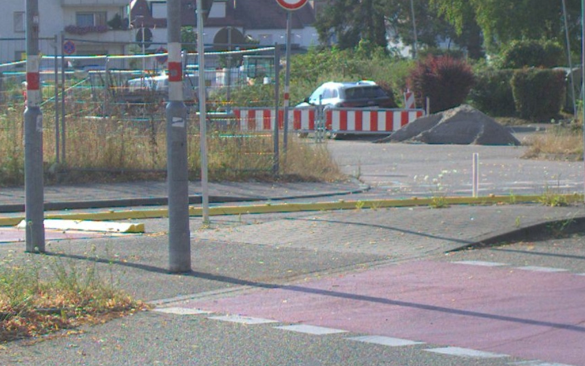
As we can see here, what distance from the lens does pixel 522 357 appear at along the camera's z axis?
12.6 meters

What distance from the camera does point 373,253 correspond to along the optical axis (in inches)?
752

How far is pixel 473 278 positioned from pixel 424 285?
497 mm

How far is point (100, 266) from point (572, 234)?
4814 mm

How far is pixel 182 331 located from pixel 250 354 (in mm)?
1150

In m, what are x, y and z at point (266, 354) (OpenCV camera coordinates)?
(-0.14, 0.92, 12.69)

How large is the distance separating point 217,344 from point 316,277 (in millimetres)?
4121

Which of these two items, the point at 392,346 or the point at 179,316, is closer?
the point at 392,346

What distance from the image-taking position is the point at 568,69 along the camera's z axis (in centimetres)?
7031

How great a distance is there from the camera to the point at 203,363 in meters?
12.3

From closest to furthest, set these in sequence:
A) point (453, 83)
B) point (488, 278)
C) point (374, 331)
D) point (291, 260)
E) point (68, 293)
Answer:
point (374, 331) < point (68, 293) < point (488, 278) < point (291, 260) < point (453, 83)

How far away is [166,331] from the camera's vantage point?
13773mm

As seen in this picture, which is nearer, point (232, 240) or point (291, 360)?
point (291, 360)

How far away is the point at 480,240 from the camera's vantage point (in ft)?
66.8

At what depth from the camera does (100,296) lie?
15.1 metres

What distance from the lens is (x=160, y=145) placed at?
32.8 meters

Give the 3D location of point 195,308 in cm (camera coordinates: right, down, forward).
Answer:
(-62, 80, 1505)

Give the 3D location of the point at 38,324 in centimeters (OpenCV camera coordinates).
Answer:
(-149, 83, 1380)

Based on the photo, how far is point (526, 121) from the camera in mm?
58345

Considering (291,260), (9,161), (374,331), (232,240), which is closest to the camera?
(374,331)

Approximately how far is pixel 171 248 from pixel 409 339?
671 cm

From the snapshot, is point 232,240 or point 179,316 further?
point 232,240

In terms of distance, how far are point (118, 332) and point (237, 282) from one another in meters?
3.41
